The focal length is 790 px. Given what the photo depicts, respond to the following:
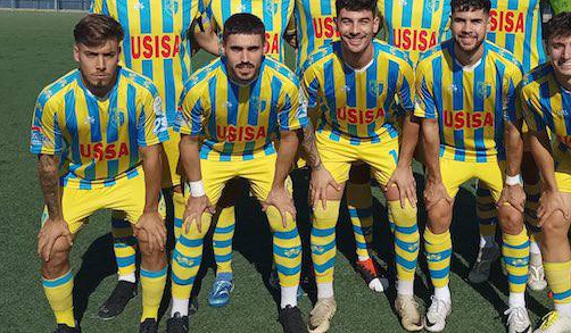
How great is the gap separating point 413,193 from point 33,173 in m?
4.66

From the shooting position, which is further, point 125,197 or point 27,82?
point 27,82

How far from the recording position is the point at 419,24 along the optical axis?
202 inches

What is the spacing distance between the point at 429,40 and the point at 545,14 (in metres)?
1.19

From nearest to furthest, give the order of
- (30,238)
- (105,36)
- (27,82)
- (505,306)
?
1. (105,36)
2. (505,306)
3. (30,238)
4. (27,82)

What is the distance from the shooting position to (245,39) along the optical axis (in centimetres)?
419

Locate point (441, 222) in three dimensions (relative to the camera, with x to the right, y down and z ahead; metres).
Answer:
(0.88, 0.32, 4.44)

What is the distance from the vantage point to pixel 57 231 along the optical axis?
4.23 metres

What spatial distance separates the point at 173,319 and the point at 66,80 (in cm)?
142

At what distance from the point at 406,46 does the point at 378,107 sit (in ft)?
2.37

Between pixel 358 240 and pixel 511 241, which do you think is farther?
pixel 358 240

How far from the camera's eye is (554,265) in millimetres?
4204

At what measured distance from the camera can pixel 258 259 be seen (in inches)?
223

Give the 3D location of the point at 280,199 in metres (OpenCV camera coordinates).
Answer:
(-0.03, 0.19, 4.51)

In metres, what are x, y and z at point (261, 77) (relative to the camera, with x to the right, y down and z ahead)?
(-0.13, -0.49, 4.39)

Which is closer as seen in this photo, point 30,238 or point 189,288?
point 189,288

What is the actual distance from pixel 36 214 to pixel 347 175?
3009 mm

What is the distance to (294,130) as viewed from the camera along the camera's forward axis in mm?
4451

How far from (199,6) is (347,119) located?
138cm

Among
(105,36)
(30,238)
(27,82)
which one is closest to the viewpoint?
(105,36)

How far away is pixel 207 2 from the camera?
546 cm

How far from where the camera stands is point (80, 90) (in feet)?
13.7

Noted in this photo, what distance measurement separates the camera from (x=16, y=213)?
6676 millimetres
